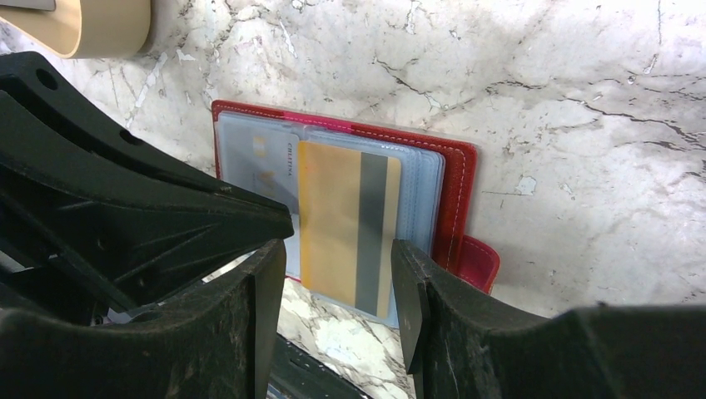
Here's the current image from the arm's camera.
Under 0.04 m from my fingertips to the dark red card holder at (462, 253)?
Nope

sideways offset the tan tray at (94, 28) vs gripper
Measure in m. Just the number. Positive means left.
0.138

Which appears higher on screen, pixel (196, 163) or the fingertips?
Pixel (196, 163)

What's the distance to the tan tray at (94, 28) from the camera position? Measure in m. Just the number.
0.199

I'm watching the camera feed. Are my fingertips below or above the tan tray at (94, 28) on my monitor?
Below

